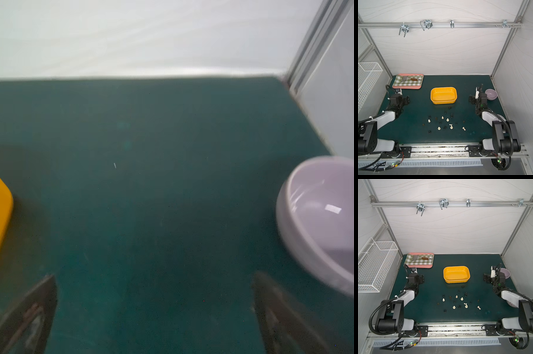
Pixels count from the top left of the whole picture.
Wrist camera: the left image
How far do I shift left or right to line up with the lilac bowl at (352, 220)? Use a full sentence.

To be in line with the lilac bowl at (352, 220), the fingertips should slide 22.5 centimeters to the right.

